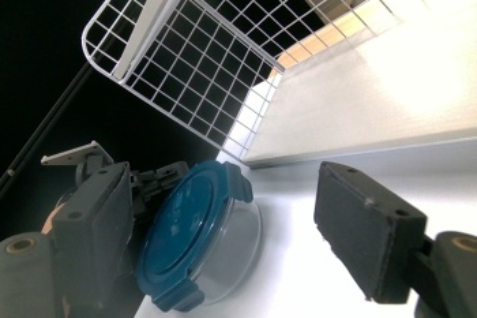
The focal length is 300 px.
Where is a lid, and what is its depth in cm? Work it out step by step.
Pixel: (190, 220)
Edges: (156, 305), (225, 163)
Size in pixels = √((225 - 156)² + (305 - 163)²) = 158 px
Physical size ≈ 14.6 cm
Depth = focal length × physical size / size in pixels = 300 × 14.6 / 158 = 27.7 cm
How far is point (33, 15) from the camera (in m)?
1.141
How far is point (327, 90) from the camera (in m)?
0.299
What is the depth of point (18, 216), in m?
1.032
